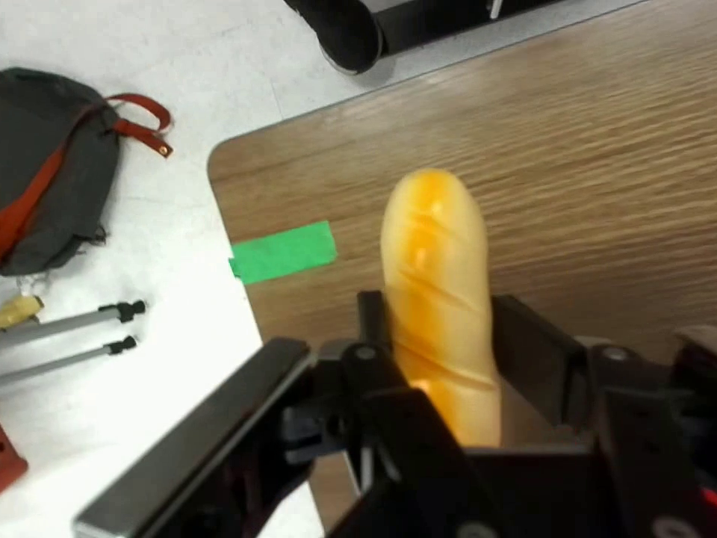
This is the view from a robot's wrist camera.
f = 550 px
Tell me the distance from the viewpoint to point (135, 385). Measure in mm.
1129 mm
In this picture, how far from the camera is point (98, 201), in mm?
1004 mm
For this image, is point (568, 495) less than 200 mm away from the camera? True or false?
true
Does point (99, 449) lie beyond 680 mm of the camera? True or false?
true
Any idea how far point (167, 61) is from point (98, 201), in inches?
11.2 in
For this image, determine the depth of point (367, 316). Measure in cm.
14.9 cm
